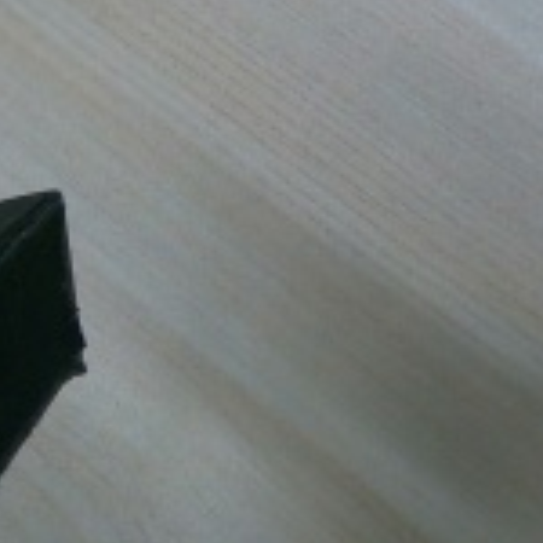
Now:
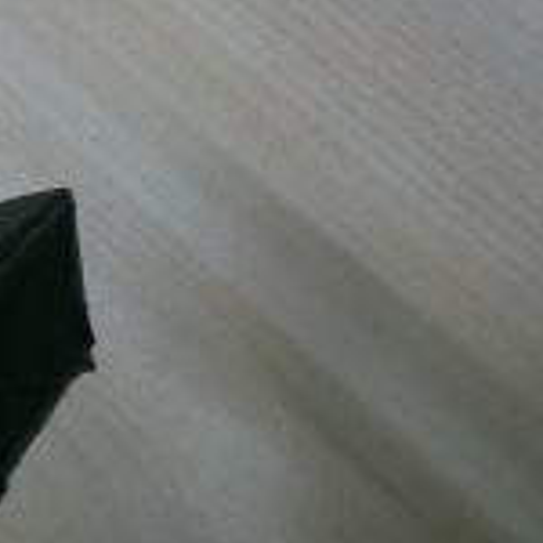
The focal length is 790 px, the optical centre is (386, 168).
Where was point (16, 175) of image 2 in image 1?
out of view
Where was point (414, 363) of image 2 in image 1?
[350, 400]
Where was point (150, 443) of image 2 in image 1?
[114, 488]
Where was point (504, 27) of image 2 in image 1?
[416, 102]
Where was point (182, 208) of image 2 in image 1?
[140, 273]
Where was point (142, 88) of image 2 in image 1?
[103, 170]
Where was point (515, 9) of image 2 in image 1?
[424, 87]
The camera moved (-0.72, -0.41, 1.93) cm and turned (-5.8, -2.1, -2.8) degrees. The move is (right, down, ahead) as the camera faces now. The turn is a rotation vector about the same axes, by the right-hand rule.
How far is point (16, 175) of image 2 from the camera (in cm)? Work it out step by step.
Match in image 1: out of view, so can't triangulate
Estimated depth ≈ 13.0 cm
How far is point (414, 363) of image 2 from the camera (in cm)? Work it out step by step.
Match in image 1: (350, 400)
Lens distortion: small
With the camera's turn undone = (350, 400) rotated by (5.8, 2.1, 2.8) degrees = (370, 314)
Disparity in y = 314 - 363 = -49 px
Pixels from centre = 314 - 168 = 146 px
Depth = (focal length × move down - pixels from centre × move ahead) / disparity = (790 × (-0.41) - 146 × 1.93) / (-49) = (-323.9 - 281.78) / (-49) = -605.68 / (-49) = 12.4 cm
